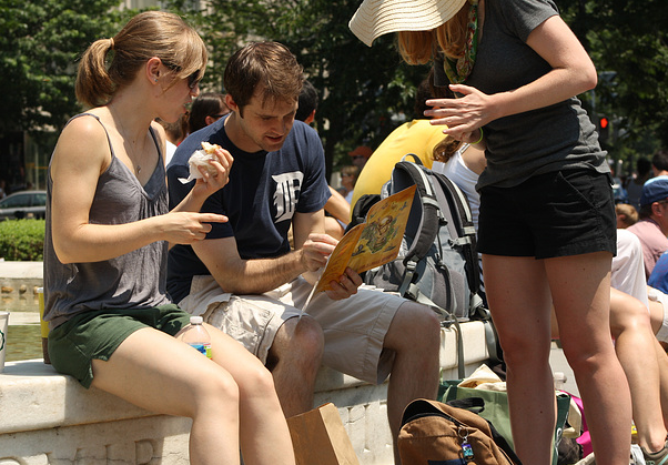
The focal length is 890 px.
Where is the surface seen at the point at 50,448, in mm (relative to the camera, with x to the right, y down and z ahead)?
(-924, 705, 2901)

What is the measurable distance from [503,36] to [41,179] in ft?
139

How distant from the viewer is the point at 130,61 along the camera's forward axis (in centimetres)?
307

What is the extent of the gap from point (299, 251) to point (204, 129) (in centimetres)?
69

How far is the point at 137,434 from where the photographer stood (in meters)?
3.10

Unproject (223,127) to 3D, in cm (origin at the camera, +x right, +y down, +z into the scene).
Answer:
(-46, -44, 371)

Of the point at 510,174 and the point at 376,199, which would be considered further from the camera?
the point at 376,199

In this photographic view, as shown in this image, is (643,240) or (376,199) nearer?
(376,199)

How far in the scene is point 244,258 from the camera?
3676mm

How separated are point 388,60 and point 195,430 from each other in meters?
15.0

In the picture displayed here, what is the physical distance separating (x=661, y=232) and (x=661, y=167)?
212 inches

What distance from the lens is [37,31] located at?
3239cm

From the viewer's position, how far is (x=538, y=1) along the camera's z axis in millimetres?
2906

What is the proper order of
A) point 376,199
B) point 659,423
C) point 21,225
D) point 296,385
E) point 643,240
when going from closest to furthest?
point 296,385 → point 659,423 → point 376,199 → point 643,240 → point 21,225

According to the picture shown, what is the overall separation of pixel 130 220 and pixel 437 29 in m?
1.24

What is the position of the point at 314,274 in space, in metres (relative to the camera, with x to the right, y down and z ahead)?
(-0.08, 0.18, 3.83)

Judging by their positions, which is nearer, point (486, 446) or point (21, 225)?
point (486, 446)

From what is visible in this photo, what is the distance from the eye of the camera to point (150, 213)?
3.12 m

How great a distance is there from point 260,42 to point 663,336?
2.89 meters

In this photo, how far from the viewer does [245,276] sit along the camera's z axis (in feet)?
11.5

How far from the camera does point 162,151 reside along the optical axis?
334cm

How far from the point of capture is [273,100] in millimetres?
3502

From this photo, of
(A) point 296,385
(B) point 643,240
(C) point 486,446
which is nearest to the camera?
(C) point 486,446
